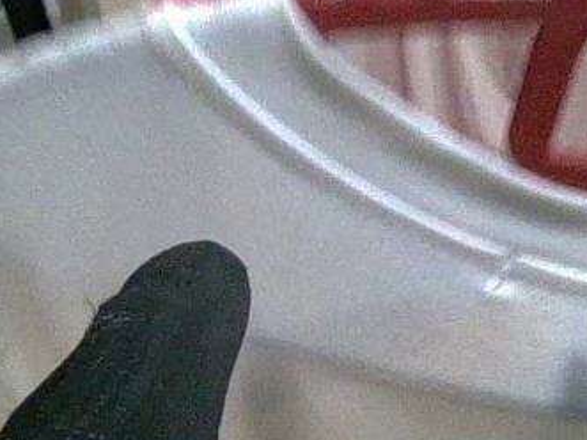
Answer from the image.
Q1. Point (321, 70) — depth? Answer in m.
A1. I'd estimate 0.159 m.

Q2. hey which is further back, point (233, 18) or point (109, 327)
A2. The more distant is point (233, 18).

Q3. What's the as-the-crow-flies distance from point (421, 171) to point (412, 259)? Answer in m.
A3. I get 0.021 m.

Q4. Compute the depth of point (412, 259) in camera coordinates. Answer in m.
A4. Close to 0.166 m.

Q5. How far into the scene is point (341, 110), counting from the camera? Answer in m.
A5. That's 0.162 m.

Q6. camera to point (373, 235) distance pls
Answer in m.
A6. It's 0.167 m away.

Q7. What's the z-distance of point (421, 171) from the camera? Answer in m.
A7. 0.160 m, roughly.

